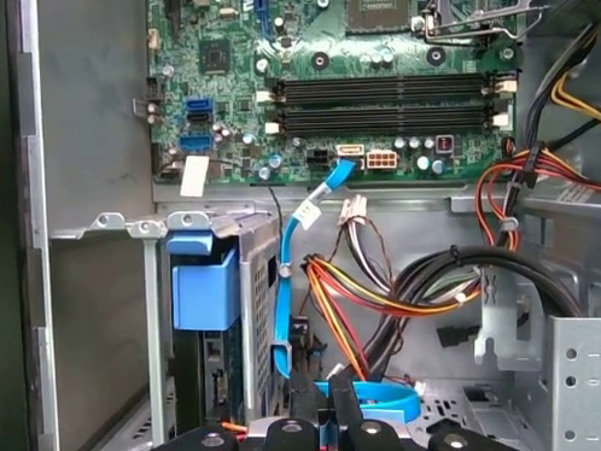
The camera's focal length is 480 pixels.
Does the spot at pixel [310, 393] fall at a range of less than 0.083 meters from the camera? No
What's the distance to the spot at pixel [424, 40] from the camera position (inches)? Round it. Depth: 12 inches.
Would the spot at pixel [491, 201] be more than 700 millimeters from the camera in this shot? No
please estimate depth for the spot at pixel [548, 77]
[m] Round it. Close to 0.29 meters.
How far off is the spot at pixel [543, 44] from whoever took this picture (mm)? Maybe 309 millimeters.
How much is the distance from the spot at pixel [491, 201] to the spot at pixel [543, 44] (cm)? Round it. 11 centimeters or so.
